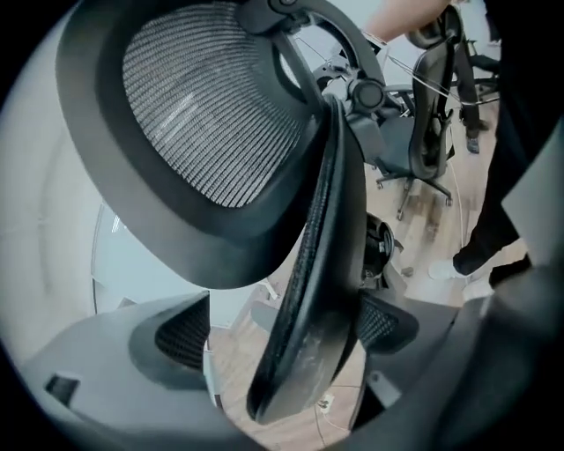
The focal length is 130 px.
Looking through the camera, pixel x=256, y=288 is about one hundred seventy-eight centimetres away.
